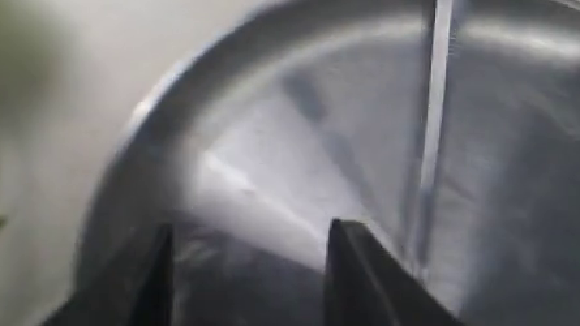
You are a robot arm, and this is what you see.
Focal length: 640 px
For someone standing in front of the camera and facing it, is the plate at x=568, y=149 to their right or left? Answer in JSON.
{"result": "left"}
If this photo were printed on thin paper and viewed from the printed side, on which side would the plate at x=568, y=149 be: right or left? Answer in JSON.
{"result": "right"}
